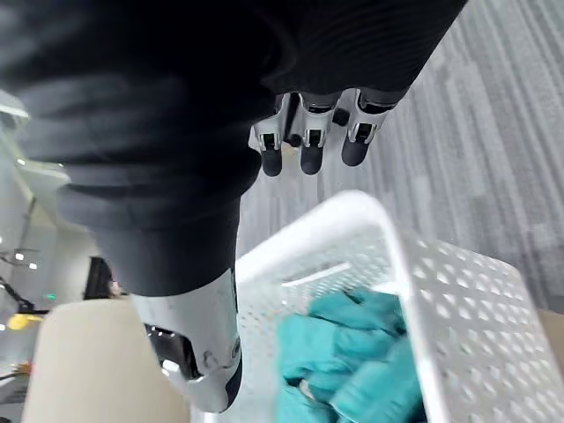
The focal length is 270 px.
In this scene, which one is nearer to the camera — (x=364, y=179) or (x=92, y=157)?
(x=92, y=157)

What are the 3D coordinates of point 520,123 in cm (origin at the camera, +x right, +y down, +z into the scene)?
(48.4, -19.5, 52.0)

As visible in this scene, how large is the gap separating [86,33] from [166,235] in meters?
0.032

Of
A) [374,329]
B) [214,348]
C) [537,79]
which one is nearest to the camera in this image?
[214,348]

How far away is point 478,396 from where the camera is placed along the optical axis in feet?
0.275

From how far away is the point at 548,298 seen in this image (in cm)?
45.3

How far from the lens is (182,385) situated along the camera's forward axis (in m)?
0.069

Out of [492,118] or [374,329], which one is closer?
[374,329]

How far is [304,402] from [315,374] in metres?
0.023

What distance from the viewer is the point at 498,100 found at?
55.7 cm

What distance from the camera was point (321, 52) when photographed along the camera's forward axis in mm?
59

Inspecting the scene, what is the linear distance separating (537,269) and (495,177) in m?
0.192

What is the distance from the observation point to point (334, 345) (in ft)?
0.666

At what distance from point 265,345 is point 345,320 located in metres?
0.114

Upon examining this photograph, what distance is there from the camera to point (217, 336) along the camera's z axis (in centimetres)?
6.6

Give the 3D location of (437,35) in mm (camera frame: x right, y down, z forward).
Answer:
(39, -45, 64)

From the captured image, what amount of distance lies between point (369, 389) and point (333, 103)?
0.527ft

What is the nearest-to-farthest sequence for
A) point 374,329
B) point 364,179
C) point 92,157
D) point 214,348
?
1. point 92,157
2. point 214,348
3. point 374,329
4. point 364,179

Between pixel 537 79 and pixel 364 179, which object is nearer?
pixel 537 79

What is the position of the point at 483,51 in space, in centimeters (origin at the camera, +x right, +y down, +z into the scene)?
(46.7, -38.3, 58.9)

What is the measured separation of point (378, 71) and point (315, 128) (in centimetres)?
8.0

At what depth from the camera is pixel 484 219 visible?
55.8 cm

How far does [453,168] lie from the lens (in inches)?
24.55
